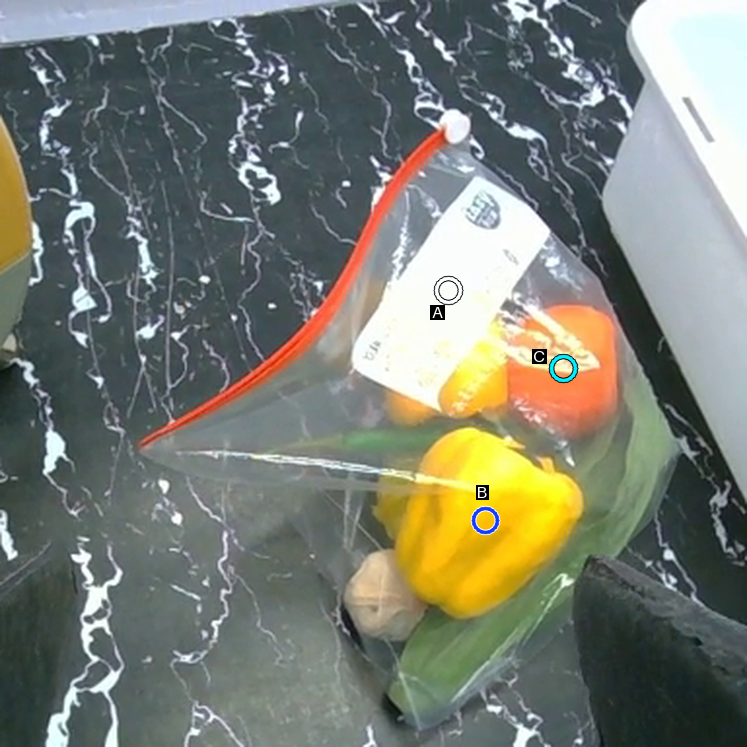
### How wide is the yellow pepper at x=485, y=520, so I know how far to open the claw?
Looks like 8.3 cm.

